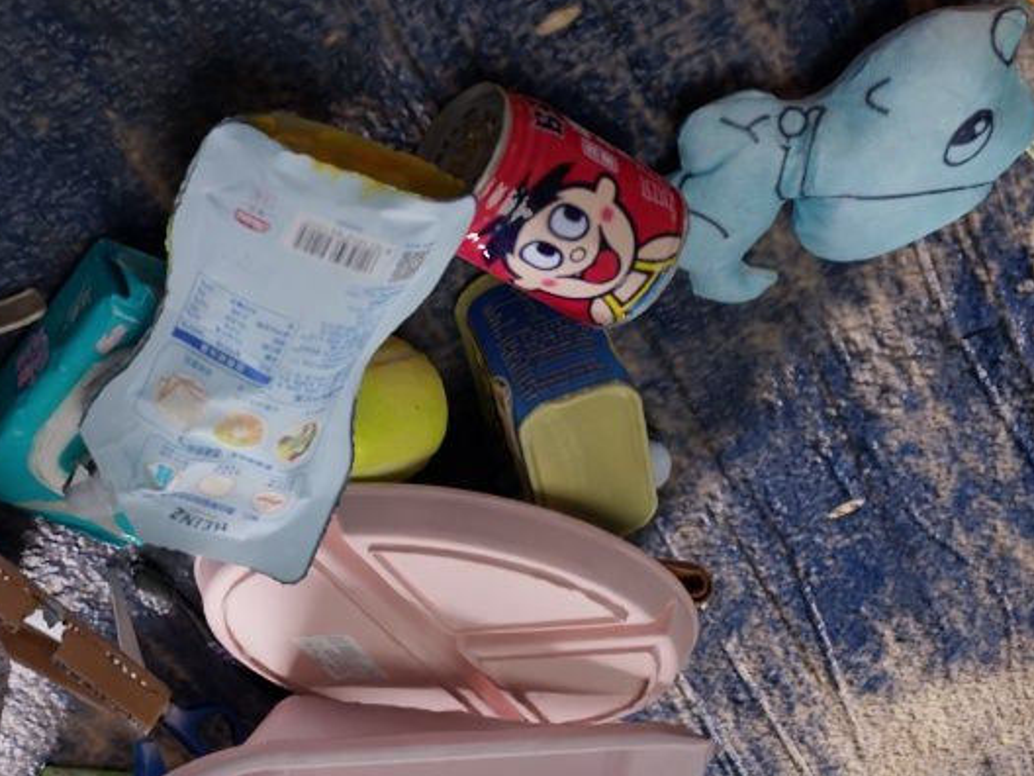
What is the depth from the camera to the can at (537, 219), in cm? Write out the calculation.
Edge pixels: (426, 131), (666, 283)
Physical size parallel to the image plane ~ 11.0 cm
Size in pixels = sqrt((666 - 426)**2 + (283 - 131)**2) = 284 px
Focal length ~ 1800 px
Depth = focal length * physical size / size in pixels = 1800 * 11.0 / 284 = 69.7 cm
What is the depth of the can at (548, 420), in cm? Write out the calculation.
Edge pixels: (511, 286), (624, 536)
Physical size parallel to the image plane ~ 11.7 cm
Size in pixels = sqrt((624 - 511)**2 + (536 - 286)**2) = 274 px
Depth = focal length * physical size / size in pixels = 1800 * 11.7 / 274 = 76.9 cm
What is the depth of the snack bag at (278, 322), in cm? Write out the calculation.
Edge pixels: (350, 134), (159, 547)
Physical size parallel to the image plane ~ 17.2 cm
Size in pixels = sqrt((350 - 159)**2 + (547 - 134)**2) = 455 px
Depth = focal length * physical size / size in pixels = 1800 * 17.2 / 455 = 68.0 cm
